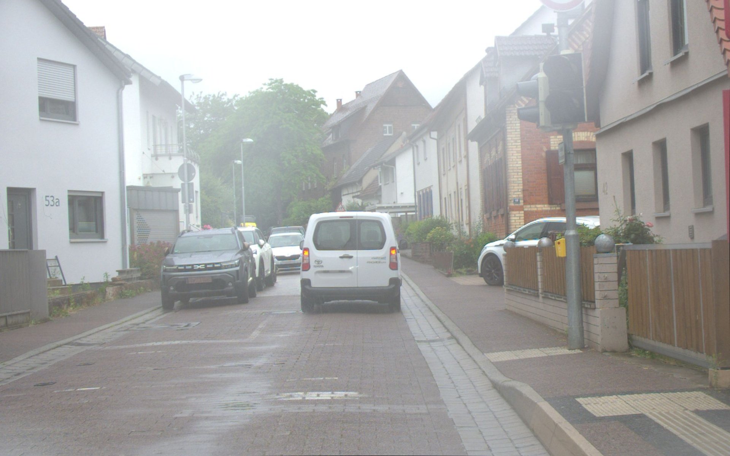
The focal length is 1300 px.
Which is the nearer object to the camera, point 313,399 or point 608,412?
point 608,412

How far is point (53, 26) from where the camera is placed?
30918 millimetres

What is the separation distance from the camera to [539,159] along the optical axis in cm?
3717

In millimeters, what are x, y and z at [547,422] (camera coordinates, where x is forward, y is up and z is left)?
(9032, -1370, -1284)

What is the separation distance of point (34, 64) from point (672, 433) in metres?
24.8

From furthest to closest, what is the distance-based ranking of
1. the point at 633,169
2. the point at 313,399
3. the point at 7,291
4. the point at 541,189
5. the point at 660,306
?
the point at 541,189, the point at 7,291, the point at 633,169, the point at 660,306, the point at 313,399

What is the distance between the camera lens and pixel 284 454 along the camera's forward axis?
8.63 metres

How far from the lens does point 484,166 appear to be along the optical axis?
49922mm

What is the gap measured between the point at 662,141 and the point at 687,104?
57.0 inches

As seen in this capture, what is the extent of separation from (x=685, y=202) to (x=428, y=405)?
22.8 feet

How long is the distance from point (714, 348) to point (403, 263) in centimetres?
1210

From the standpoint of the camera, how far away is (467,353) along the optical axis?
1517 centimetres

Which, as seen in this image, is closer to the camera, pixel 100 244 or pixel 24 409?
pixel 24 409

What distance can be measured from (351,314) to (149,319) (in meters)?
4.17

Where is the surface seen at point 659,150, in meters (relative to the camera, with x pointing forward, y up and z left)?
(17.94, 1.00, -4.10)

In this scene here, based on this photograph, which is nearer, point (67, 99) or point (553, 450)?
point (553, 450)

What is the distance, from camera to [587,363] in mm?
12797

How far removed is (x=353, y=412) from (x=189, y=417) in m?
1.31

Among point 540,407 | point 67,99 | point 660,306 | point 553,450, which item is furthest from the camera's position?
point 67,99

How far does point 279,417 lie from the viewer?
10.3 metres

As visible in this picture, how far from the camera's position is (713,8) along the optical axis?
15.4 meters

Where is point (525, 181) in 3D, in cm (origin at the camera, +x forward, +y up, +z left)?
(3712, 119, -463)

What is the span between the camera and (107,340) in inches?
766
